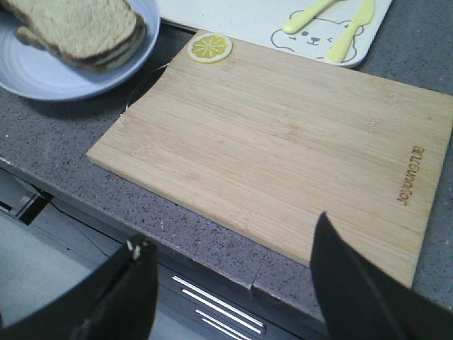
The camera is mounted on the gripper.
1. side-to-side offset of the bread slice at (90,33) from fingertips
I need to move sideways to line up with the bread slice at (90,33), and the move is 17.2 centimetres left.
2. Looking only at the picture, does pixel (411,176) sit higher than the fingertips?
Yes.
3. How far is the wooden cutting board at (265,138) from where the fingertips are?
Distance from the claw tips to the wooden cutting board at (265,138) is estimated at 25.9 centimetres.
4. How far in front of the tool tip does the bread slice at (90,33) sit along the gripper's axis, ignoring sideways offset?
The fingertips would draw level with the bread slice at (90,33) after a forward move of 36.4 centimetres.
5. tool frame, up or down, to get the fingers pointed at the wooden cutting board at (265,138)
In the gripper frame, the vertical direction toward the wooden cutting board at (265,138) is down.
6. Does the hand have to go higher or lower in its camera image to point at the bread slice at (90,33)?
To face the bread slice at (90,33) head-on, the arm should shift in its camera frame up.
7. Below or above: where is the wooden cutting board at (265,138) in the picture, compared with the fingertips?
The wooden cutting board at (265,138) appears above the fingertips in the picture.
